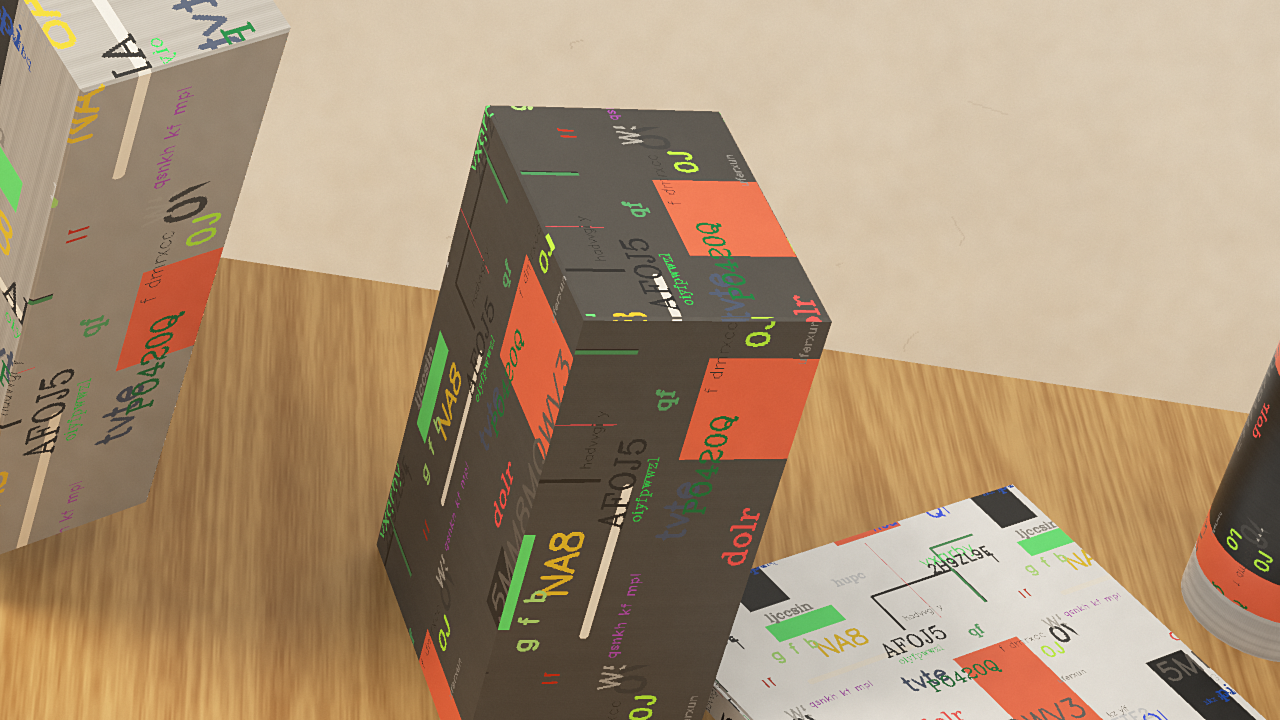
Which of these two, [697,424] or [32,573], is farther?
[32,573]

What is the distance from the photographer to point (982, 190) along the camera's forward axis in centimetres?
164.3

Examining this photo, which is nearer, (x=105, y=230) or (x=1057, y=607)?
(x=105, y=230)

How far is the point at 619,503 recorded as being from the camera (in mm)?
984

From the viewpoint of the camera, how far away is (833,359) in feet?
4.041

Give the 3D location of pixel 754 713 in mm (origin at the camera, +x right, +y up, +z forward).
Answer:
(33, -100, 1063)

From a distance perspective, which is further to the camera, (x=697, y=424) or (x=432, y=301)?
(x=432, y=301)

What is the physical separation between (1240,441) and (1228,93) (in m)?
0.502

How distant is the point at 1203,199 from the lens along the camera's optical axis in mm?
1653

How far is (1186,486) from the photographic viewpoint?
4.005 feet

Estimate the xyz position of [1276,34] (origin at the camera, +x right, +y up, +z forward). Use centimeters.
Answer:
(27.3, 13.9, 160.3)

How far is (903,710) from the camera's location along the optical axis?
1080mm

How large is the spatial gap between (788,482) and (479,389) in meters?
0.184

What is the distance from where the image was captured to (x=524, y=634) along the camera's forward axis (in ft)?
3.296

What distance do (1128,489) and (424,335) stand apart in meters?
0.233

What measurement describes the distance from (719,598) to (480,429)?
8.0cm

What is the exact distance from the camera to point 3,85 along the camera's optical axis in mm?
906

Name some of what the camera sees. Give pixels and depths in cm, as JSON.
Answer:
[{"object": "box", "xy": [597, 417], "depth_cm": 96.3}]
